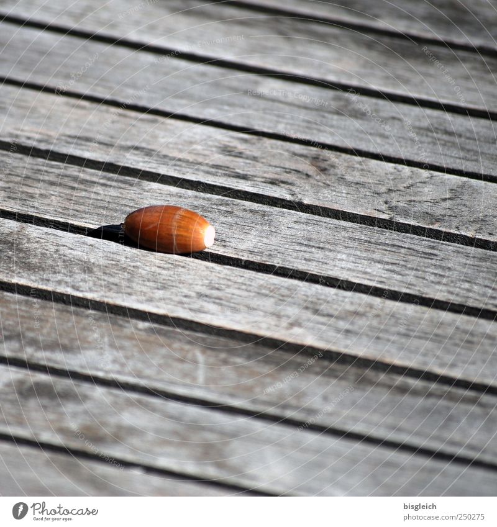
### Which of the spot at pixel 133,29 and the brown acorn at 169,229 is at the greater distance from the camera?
The spot at pixel 133,29

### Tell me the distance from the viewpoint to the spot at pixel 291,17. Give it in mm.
315mm

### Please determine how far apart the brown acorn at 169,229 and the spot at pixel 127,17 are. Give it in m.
0.111m

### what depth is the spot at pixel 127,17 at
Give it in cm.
31.3cm

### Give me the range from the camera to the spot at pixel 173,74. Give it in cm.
29.6cm

